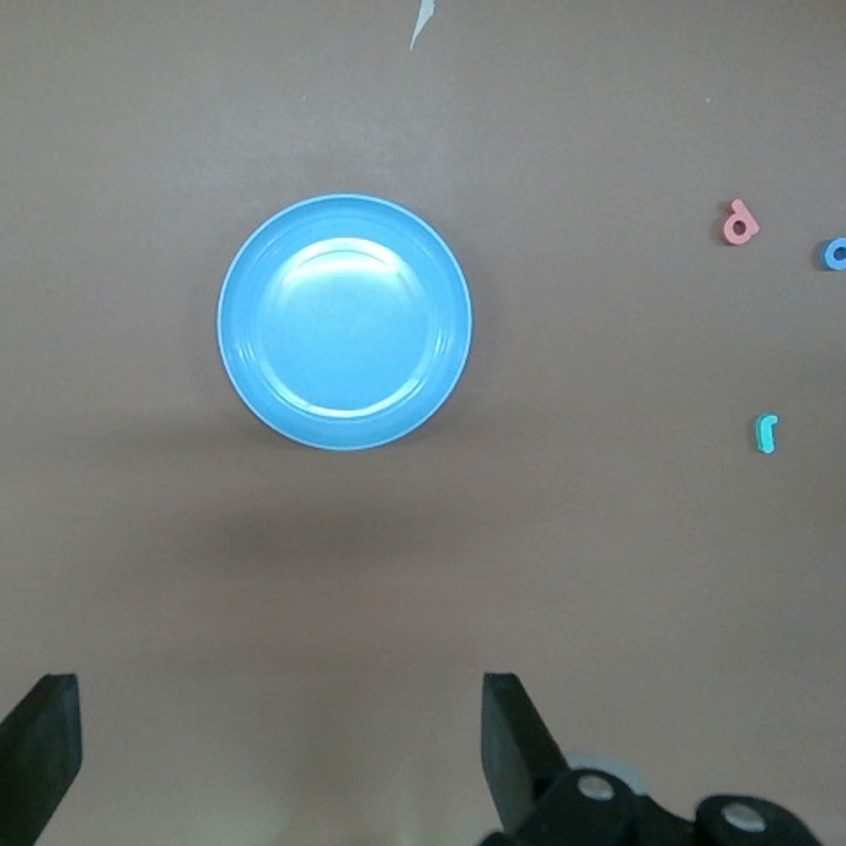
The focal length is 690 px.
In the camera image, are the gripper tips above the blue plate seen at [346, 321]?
no

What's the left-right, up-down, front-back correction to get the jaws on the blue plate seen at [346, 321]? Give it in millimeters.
right 26, up 115, forward 393

